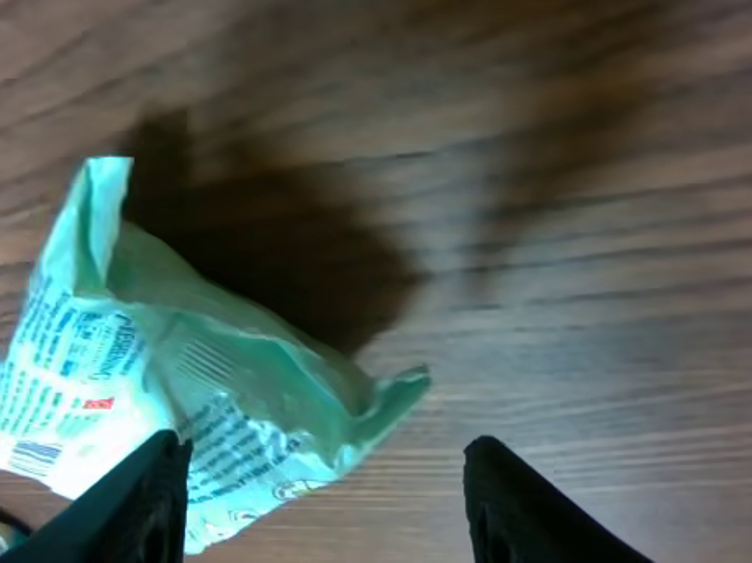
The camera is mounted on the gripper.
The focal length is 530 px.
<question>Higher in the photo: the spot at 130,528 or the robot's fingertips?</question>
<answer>The robot's fingertips</answer>
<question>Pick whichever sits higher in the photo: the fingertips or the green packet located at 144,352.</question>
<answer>The green packet located at 144,352</answer>
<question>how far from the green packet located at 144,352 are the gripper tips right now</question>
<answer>Roughly 0.040 meters</answer>
